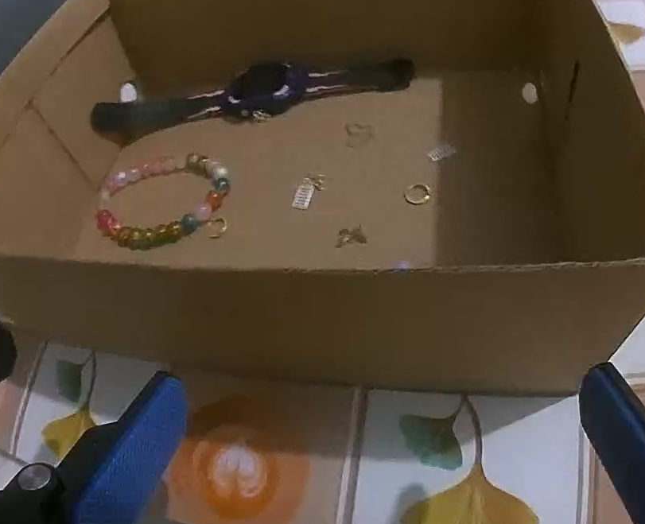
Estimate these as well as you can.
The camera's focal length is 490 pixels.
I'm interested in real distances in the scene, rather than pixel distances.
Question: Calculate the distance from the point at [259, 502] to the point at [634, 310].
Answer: Straight line: 16.4 centimeters.

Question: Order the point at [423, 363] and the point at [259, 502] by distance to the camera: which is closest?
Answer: The point at [423, 363] is closer to the camera.

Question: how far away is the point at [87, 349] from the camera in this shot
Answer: Estimated at 25.2 centimeters.

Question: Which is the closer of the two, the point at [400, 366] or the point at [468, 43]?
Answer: It looks like the point at [400, 366] is nearer.

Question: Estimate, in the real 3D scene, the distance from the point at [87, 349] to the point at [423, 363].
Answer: My estimate is 19.1 centimeters.

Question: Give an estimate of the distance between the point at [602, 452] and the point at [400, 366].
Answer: About 8.6 centimeters.

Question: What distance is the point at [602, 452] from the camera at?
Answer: Close to 8.9 centimeters.

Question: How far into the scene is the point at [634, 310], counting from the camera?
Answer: Roughly 10.8 centimeters from the viewpoint.

